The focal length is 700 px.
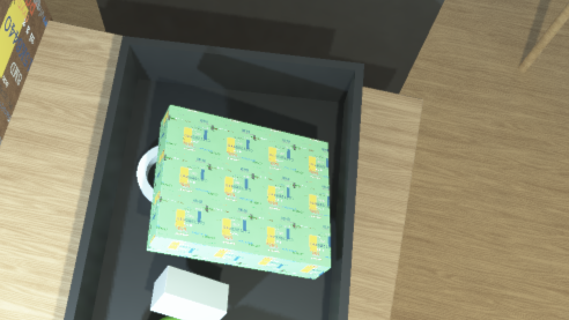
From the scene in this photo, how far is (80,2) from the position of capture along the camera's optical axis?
2.241 m

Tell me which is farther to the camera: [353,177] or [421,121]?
[421,121]

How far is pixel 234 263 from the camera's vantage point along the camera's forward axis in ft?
3.277

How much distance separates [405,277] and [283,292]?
931 mm

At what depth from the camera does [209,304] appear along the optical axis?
99.8 cm

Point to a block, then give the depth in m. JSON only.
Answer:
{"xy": [190, 297], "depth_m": 0.988}

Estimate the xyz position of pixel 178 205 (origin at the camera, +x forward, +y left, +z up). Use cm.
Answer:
(95.2, 14.6, -6.2)

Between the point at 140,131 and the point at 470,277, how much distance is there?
116.8cm

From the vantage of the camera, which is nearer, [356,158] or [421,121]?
[356,158]

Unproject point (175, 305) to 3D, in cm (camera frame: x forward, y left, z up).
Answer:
(99.4, 15.8, -21.1)

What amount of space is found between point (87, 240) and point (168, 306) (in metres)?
0.153

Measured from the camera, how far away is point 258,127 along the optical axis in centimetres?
107.1

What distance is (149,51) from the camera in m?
1.151

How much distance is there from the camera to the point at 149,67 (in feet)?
3.939

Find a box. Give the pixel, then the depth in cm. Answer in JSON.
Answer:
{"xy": [241, 195], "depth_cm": 100.1}

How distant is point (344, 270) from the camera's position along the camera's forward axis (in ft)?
3.337

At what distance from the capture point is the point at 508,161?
7.007ft

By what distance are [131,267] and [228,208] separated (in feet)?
0.780
